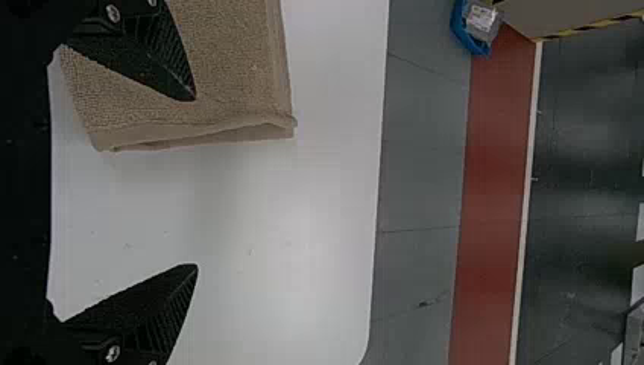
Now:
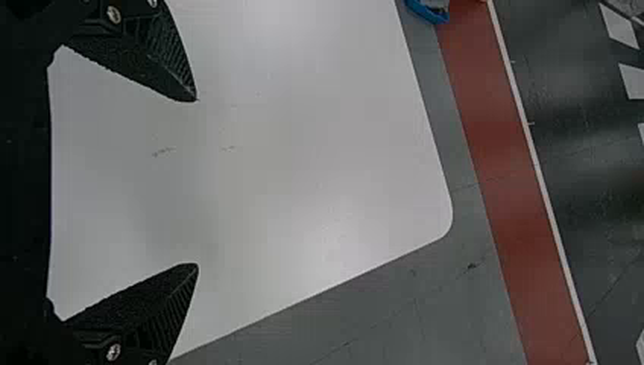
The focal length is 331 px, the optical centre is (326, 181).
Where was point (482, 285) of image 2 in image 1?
[427, 324]
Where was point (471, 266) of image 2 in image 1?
[423, 304]
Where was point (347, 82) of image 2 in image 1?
[283, 215]
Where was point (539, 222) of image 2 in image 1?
[506, 277]
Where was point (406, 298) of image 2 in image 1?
hidden
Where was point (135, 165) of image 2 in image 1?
out of view
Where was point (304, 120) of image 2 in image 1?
[212, 262]
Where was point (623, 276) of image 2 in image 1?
[567, 343]
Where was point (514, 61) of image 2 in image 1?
[540, 112]
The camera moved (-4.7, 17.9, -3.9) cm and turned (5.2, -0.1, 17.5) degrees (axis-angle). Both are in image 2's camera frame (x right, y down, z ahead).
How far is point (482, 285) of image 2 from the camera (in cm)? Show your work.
Match in image 1: (427, 324)
Lens distortion: small
Without the rotation = (427, 324) rotated by (-5.2, 0.1, -17.5) degrees = (476, 321)
Parallax in y = 321 − 285 = 36 px
Pixels from centre = 321 − 181 = 140 px
Depth = (focal length × move down − pixels from centre × move ahead) / parallax = (331 × 17.9 − 140 × (-3.9)) / 36 = (5924.9 − (-546)) / 36 = 6470.9 / 36 = 179.7 cm
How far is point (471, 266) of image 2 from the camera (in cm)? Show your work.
Match in image 1: (423, 304)
Lens distortion: small
Without the rotation = (423, 304) rotated by (-5.2, 0.1, -17.5) degrees = (465, 302)
Parallax in y = 302 − 266 = 36 px
Pixels from centre = 302 − 181 = 121 px
Depth = (focal length × move down − pixels from centre × move ahead) / parallax = (331 × 17.9 − 121 × (-3.9)) / 36 = (5924.9 − (-471.9)) / 36 = 6396.8 / 36 = 177.7 cm
